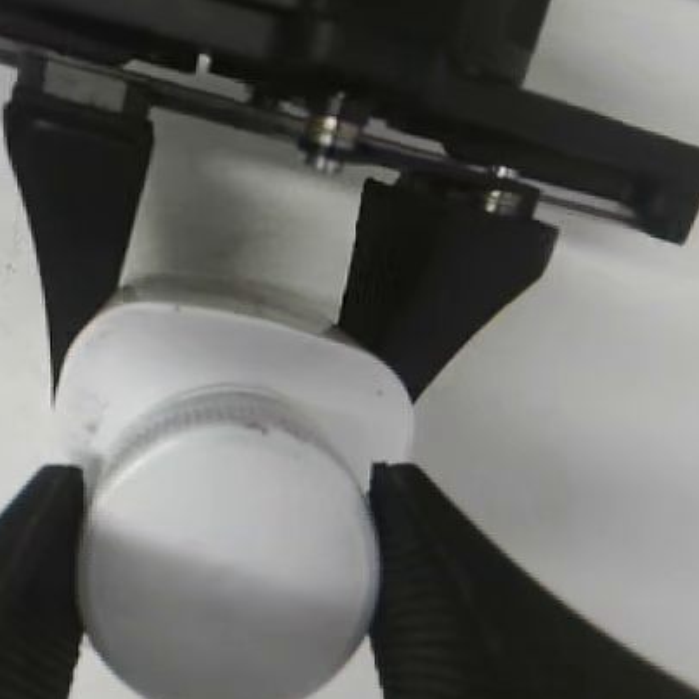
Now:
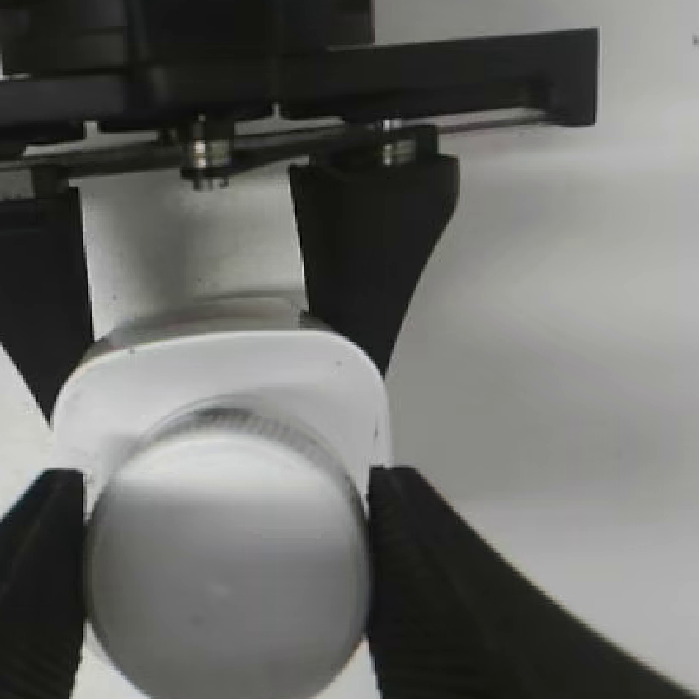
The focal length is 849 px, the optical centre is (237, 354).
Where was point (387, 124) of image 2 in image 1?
[503, 170]
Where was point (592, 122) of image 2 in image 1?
[680, 242]
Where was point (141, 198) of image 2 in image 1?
[187, 157]
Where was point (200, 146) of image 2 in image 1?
[331, 122]
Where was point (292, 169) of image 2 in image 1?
[369, 182]
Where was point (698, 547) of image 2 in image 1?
hidden
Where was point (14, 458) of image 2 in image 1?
out of view
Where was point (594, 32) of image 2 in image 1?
out of view
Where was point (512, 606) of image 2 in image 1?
on the gripper
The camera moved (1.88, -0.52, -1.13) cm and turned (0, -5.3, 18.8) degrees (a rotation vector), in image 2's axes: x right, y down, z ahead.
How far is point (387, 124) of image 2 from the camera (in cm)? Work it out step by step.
In image 1: (503, 170)
Lens distortion: small
Corrected for the turn = (503, 170) rotated by (0, 5.3, -18.8) degrees = (514, 73)
Shift in x = 514 - 387 = 127 px
Pixels from centre = 514 - 237 = 277 px
Depth = (focal length * move right - pixels from centre * move ahead) / shift = (849 * 1.88 - 277 * (-1.13)) / 127 = (1596.12 - (-313.01)) / 127 = 1909.13 / 127 = 15.0 cm
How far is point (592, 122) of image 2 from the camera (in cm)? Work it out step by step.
In image 1: (680, 242)
Lens distortion: small
Corrected for the turn = (680, 242) rotated by (0, 5.3, -18.8) degrees = (719, 79)
Shift in x = 719 - 592 = 127 px
Pixels from centre = 719 - 237 = 482 px
Depth = (focal length * move right - pixels from centre * move ahead) / shift = (849 * 1.88 - 482 * (-1.13)) / 127 = (1596.12 - (-544.66)) / 127 = 2140.78 / 127 = 16.9 cm
